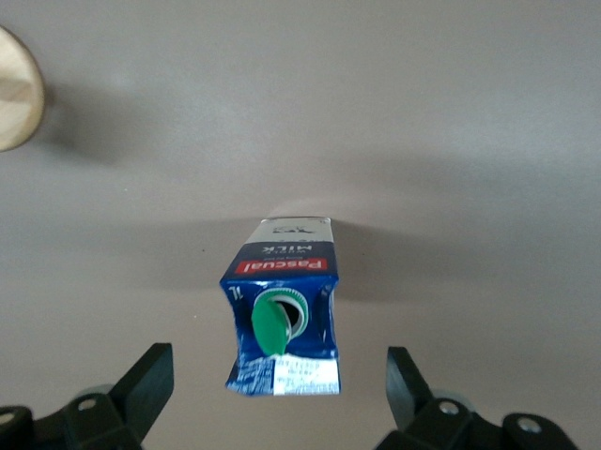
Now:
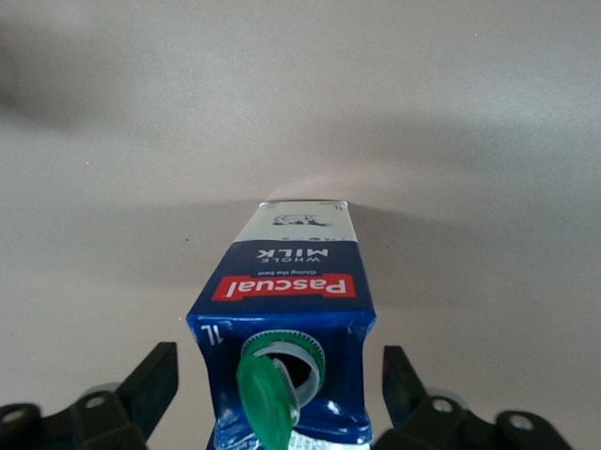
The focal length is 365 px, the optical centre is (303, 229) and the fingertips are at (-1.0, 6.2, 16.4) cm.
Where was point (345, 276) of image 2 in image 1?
[321, 259]
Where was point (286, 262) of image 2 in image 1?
[283, 253]
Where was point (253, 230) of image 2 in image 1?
[258, 236]
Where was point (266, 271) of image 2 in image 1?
[269, 258]
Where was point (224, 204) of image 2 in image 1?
[233, 221]
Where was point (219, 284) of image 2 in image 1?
[238, 265]
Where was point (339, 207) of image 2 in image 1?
[323, 221]
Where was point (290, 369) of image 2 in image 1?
[286, 309]
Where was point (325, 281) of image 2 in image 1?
[308, 262]
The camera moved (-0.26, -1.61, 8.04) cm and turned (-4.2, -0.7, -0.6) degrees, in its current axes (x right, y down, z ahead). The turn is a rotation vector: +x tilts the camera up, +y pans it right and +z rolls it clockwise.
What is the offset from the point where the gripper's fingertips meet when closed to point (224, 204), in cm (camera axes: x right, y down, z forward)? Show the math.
Match in image 1: (233, 221)
Lens distortion: small, but the point shifts too little to triangulate reliably
Estimated depth ≈ 30.9 cm
Right of the camera = (x - centre x) · depth / focal length = (224 - 303) · 30.9 / 365 = -6.7 cm
Down from the camera = (y - centre y) · depth / focal length = (204 - 229) · 30.9 / 365 = -2.1 cm
Offset = (right, down, depth) - fingertips = (-6.7, -2.1, 30.9) - (-1.0, 6.2, 16.4) = (-5.7, -8.3, 14.5) cm
Between the fingers? no
